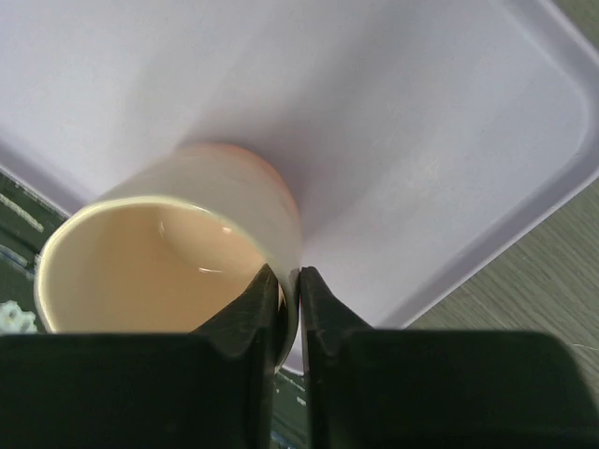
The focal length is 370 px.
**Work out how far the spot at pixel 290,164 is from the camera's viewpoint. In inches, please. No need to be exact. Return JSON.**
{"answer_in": 7}

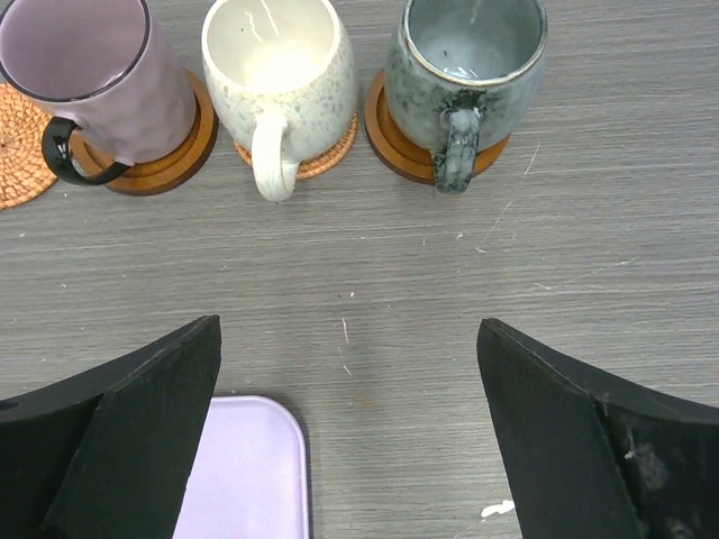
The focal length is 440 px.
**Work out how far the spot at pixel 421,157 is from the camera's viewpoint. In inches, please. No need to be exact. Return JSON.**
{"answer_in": 12}

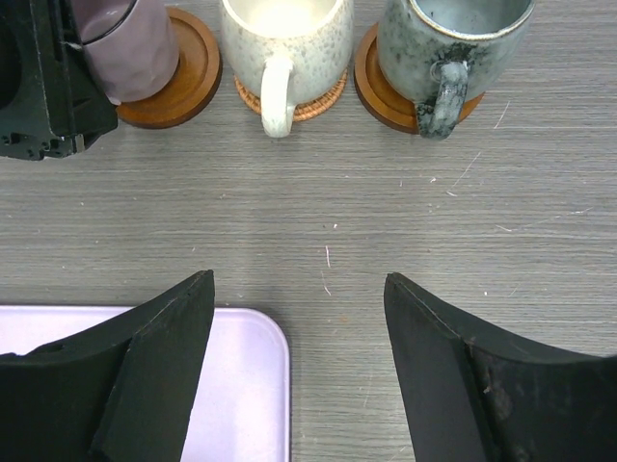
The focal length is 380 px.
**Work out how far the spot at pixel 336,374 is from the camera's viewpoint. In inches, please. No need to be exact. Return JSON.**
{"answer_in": 11}

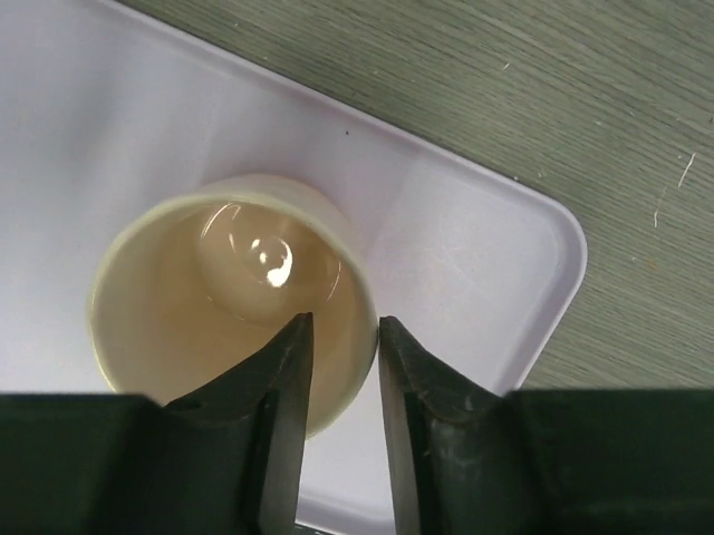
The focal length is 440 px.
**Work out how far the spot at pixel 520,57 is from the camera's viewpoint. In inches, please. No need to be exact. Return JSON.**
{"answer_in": 8}

